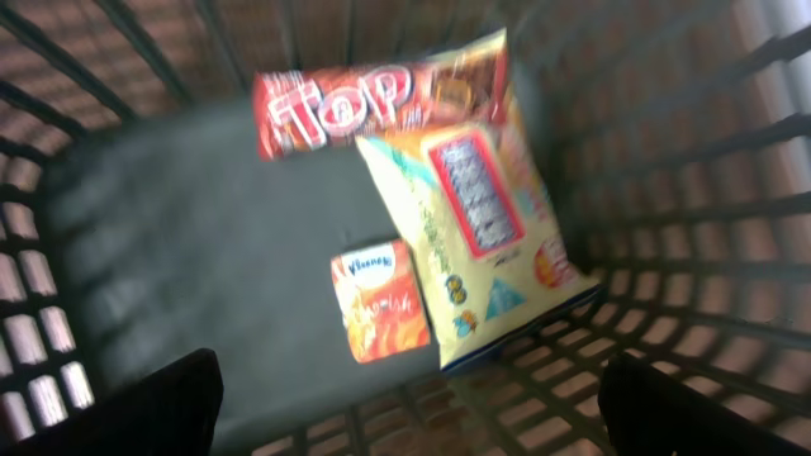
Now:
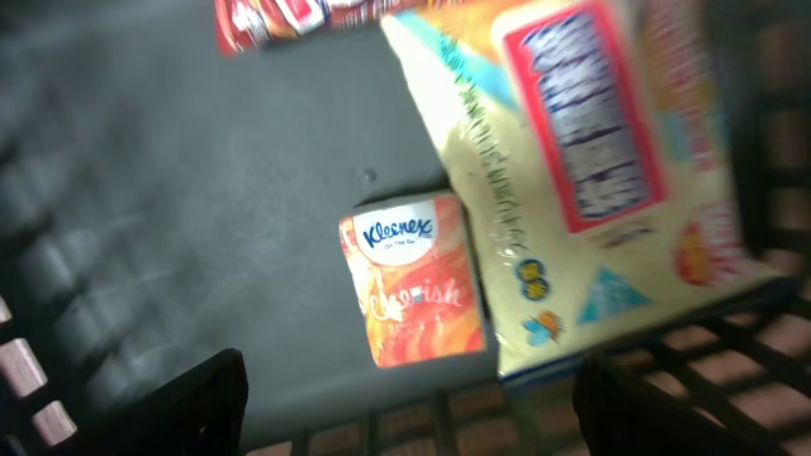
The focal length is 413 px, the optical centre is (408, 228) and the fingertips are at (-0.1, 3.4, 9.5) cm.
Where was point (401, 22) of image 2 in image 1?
[369, 142]
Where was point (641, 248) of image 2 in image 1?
[516, 265]
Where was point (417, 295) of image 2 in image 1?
[384, 305]
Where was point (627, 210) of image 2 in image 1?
[505, 242]
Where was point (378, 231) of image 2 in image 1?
[357, 264]
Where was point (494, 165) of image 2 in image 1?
[427, 220]
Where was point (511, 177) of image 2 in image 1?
[437, 226]
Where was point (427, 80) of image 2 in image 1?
[385, 174]
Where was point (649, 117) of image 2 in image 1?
[508, 190]
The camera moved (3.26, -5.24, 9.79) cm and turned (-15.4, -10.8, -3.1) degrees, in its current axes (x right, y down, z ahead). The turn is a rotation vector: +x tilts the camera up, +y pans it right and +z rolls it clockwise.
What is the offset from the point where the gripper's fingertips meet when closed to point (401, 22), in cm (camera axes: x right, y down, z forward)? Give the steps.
Same point in image 1: (369, 142)
Lens distortion: small
Corrected for the turn = (369, 142) rotated by (15.4, 10.8, 3.1) degrees = (456, 16)
Parallax in x = 456 - 401 = 55 px
Pixels from centre = 456 - 408 = 48 px
Depth = (focal length * move right - pixels from centre * move ahead) / parallax = (413 * 3.26 - 48 * 9.79) / 55 = (1346.38 - 469.92) / 55 = 876.46 / 55 = 15.9 cm
Right of the camera = (x - centre x) * depth / focal length = (401 - 408) * 15.9 / 413 = -0.3 cm
Down from the camera = (y - centre y) * depth / focal length = (22 - 228) * 15.9 / 413 = -7.9 cm
From the fingertips = (right, down, depth) - fingertips = (-0.3, -7.9, 15.9) - (-0.1, 3.4, 9.5) = (-0.2, -11.3, 6.4) cm
Would closing now pinch that exact spot? no
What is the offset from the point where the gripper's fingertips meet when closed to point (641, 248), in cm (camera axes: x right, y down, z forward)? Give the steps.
Same point in image 1: (516, 265)
Lens distortion: small
Corrected for the turn = (516, 265) rotated by (15.4, 10.8, 3.1) degrees = (607, 160)
Parallax in y = 160 - 248 = -88 px
Pixels from centre = 160 - 228 = -68 px
Depth = (focal length * move down - pixels from centre * move ahead) / parallax = (413 * (-5.24) - (-68) * 9.79) / (-88) = (-2164.12 - (-665.72)) / (-88) = -1498.4 / (-88) = 17.0 cm
Right of the camera ≈ 9.8 cm
Down from the camera ≈ 0.8 cm
From the fingertips = (right, down, depth) - fingertips = (9.8, 0.8, 17.0) - (-0.1, 3.4, 9.5) = (9.9, -2.6, 7.5) cm
Would closing now pinch that exact spot? no
